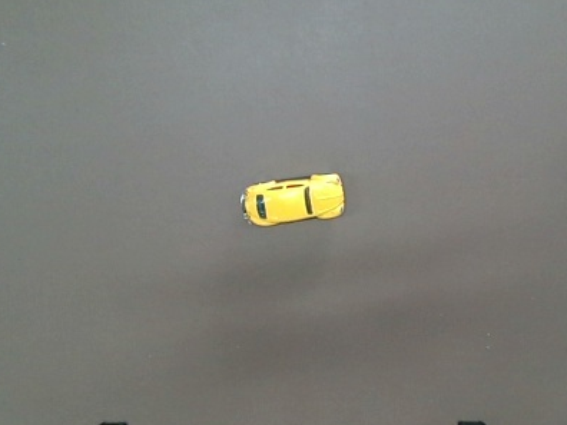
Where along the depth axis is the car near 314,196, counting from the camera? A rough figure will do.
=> around 58 centimetres
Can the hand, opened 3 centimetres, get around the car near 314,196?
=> no
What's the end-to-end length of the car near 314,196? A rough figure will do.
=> around 11 centimetres
